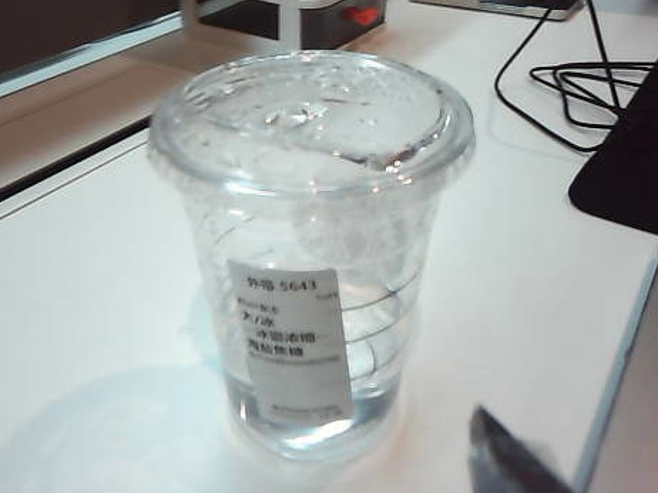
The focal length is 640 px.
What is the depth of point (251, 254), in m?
0.17
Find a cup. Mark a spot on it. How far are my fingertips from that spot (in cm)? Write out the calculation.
Where the fingertips would meet: pixel (212, 436), depth ≈ 9.5 cm
Cup: pixel (309, 161), depth ≈ 16.7 cm
Forward = object depth - fingertip depth = 16.7 - 9.5 = 7.2 cm
Right of the fingertips ≈ 1.8 cm
Down from the fingertips ≈ -4.2 cm
Total distance = √(forward² + right² + down²) = √(7.2² + 1.8² + (-4.2)²) = 8.5 cm
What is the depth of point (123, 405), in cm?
25.3
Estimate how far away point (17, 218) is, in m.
0.37
